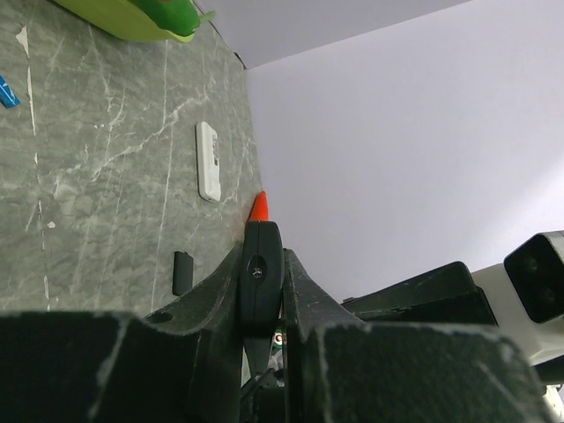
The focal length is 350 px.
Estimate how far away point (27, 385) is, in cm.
3.0
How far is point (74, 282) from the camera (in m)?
0.295
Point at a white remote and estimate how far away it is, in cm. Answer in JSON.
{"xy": [206, 137], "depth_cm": 56.6}
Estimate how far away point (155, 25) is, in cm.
35.9
